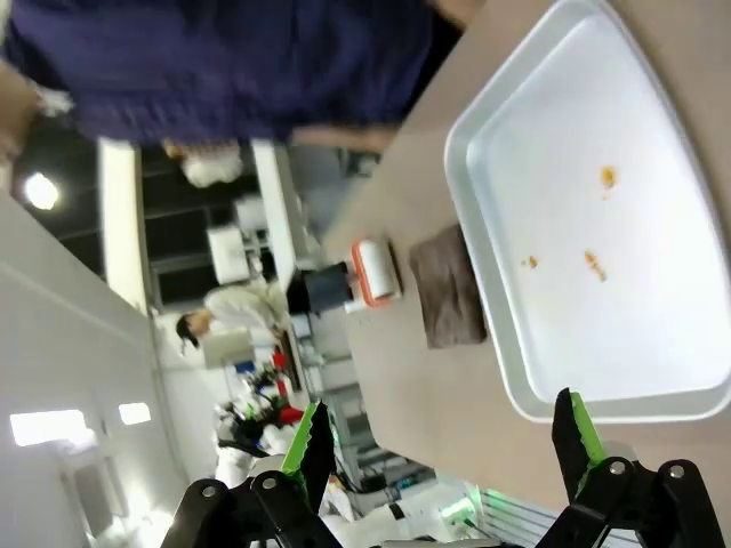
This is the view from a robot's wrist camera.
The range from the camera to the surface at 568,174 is thirty-five centimetres.
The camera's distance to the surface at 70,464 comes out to two hundred nineteen centimetres.
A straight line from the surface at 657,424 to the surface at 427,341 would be forty-one centimetres long.
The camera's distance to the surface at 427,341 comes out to sixty-six centimetres.
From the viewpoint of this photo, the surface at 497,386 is fifty-two centimetres away.
